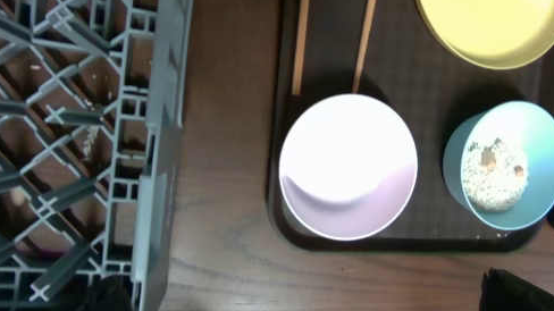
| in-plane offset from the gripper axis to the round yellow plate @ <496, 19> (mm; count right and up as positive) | 201, 39 |
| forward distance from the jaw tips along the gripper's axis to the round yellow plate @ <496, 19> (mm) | 328 |
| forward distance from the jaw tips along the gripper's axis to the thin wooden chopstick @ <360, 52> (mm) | 281 |
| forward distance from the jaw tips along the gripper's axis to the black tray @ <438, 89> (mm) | 290 |
